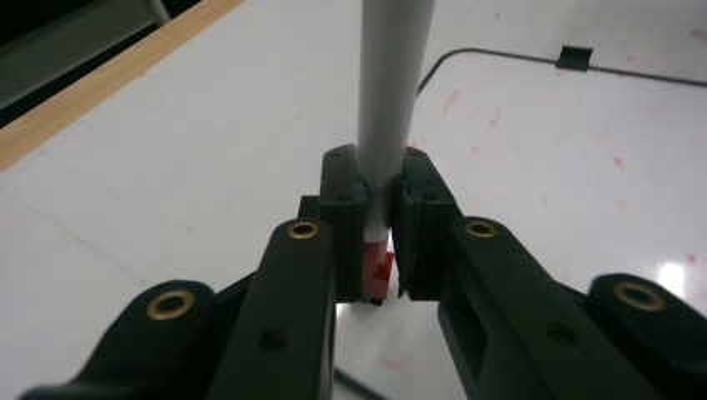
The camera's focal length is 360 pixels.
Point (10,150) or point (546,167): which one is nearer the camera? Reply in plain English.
Depth-wise, of point (10,150) and point (546,167), the nearer is point (546,167).
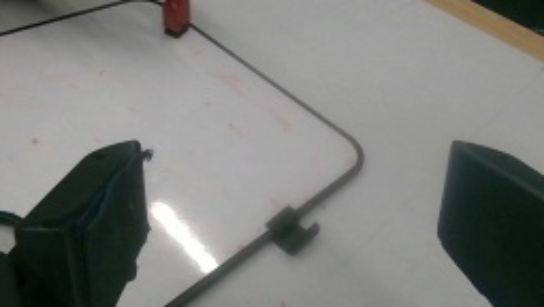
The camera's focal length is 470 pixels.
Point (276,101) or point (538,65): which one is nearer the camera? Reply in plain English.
Depth-wise, of point (276,101) and point (538,65), the nearer is point (276,101).
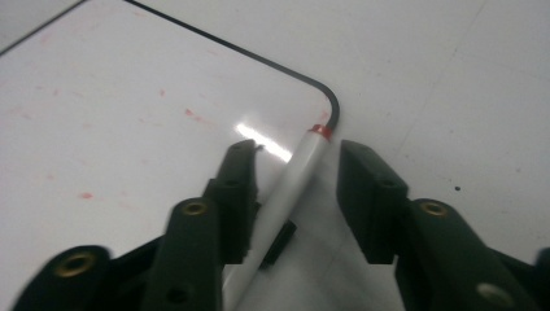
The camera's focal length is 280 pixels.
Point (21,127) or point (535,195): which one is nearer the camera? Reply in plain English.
Depth-wise, of point (21,127) and point (535,195), the nearer is point (535,195).
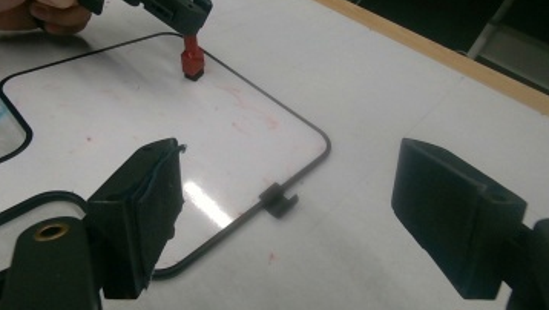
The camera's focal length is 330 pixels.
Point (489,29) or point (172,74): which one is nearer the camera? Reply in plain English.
Depth-wise, of point (489,29) and point (172,74), the nearer is point (172,74).
